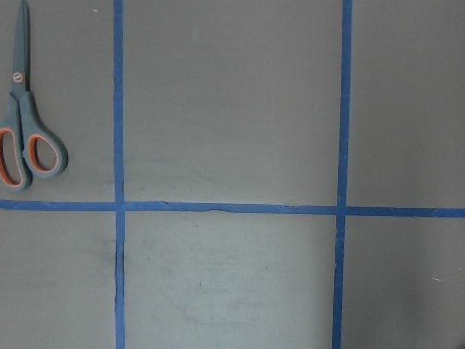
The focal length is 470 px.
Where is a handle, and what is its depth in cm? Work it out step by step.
Position in the image: (35, 132)
Edges: (20, 114), (57, 174)
Apparent size = sqrt((57 - 20)^2 + (174 - 114)^2) = 70 px
Actual size: about 7.6 cm
Distance from the camera = focal length * actual size / apparent size = 470 * 7.6 / 70 = 51.0 cm
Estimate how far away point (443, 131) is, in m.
0.497
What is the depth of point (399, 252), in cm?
51.0
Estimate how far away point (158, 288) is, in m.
0.522
